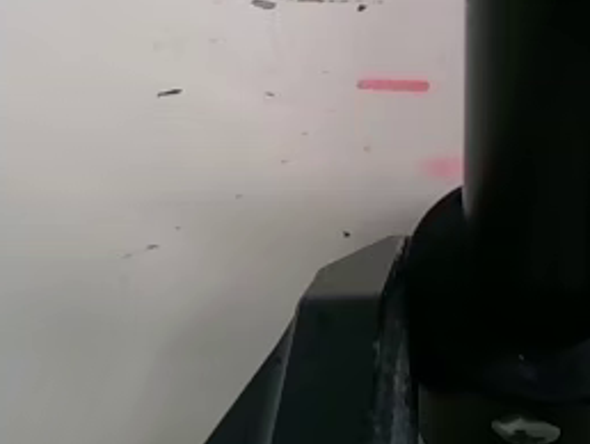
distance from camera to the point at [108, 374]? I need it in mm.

I'd say 112 millimetres.

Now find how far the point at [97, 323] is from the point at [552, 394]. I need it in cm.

The distance is about 6.0 centimetres.

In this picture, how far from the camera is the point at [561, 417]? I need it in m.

Maybe 0.080 metres.

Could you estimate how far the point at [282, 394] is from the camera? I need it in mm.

Maybe 70 millimetres.

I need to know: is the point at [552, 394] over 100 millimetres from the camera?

no

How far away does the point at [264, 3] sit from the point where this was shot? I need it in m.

0.150 metres.

